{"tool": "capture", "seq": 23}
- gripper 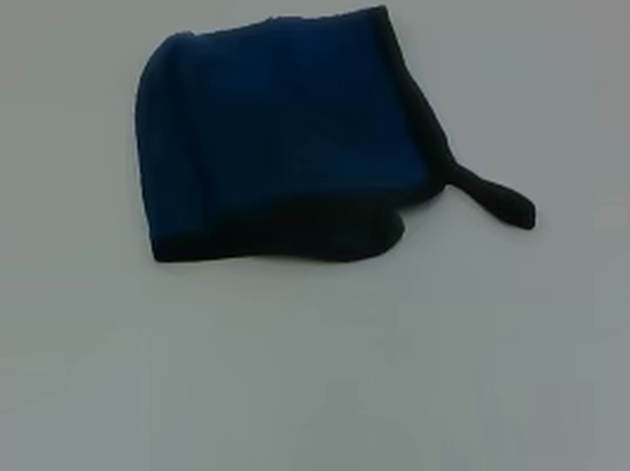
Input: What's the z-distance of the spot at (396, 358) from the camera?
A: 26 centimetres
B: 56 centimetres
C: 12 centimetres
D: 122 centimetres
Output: B: 56 centimetres
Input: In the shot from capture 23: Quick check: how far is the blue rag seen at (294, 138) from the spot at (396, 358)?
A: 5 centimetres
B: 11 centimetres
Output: B: 11 centimetres
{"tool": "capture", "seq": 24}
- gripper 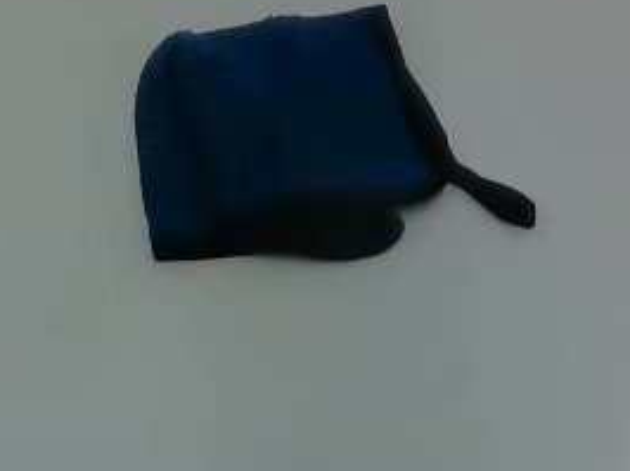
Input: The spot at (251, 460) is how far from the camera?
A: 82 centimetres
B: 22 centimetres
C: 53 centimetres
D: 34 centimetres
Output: C: 53 centimetres
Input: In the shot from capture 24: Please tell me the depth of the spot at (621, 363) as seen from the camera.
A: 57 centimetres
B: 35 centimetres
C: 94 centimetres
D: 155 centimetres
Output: A: 57 centimetres
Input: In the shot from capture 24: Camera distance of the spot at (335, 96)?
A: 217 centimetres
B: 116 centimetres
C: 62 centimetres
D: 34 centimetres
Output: C: 62 centimetres
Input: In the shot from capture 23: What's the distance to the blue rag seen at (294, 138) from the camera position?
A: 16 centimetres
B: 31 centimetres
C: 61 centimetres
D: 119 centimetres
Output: C: 61 centimetres
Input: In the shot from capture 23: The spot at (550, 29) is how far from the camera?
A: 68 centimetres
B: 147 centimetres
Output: A: 68 centimetres
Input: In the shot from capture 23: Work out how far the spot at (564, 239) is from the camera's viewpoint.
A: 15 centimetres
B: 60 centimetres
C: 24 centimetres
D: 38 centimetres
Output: B: 60 centimetres
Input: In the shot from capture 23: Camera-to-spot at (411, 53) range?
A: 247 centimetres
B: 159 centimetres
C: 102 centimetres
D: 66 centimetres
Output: D: 66 centimetres
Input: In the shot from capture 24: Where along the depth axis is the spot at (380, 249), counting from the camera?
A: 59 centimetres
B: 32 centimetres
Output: A: 59 centimetres
